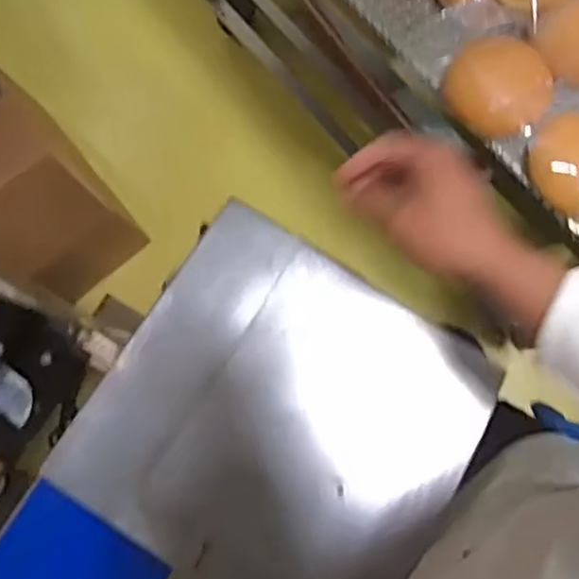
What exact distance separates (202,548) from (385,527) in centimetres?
15.4

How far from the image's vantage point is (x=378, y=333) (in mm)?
644

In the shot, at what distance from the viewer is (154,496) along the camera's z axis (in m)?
0.631

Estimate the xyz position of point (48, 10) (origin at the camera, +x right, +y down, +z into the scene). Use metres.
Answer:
(-0.594, -0.702, 1.650)

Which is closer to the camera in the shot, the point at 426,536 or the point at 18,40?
the point at 426,536

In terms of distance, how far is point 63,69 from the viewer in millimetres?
1649

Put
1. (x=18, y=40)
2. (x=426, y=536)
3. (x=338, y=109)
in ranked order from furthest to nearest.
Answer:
1. (x=18, y=40)
2. (x=338, y=109)
3. (x=426, y=536)

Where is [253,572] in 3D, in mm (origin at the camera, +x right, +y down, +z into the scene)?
(-23, 226, 623)

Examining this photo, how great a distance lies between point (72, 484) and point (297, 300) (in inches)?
9.42

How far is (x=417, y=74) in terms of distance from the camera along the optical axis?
61.5 cm

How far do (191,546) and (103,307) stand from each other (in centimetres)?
80.4

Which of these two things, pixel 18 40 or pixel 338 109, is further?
pixel 18 40

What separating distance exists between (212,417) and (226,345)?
61 millimetres

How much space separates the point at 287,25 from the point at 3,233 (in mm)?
752

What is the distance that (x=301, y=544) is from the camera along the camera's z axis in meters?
0.618

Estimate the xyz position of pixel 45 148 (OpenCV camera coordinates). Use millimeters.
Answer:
(-494, -303, 1425)

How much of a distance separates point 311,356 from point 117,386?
0.173 metres

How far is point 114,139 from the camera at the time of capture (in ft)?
5.272

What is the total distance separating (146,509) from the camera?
630 mm

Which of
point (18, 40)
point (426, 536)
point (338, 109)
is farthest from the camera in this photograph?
point (18, 40)

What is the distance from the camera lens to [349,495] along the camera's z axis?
2.023ft

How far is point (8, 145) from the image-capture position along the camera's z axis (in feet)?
4.435
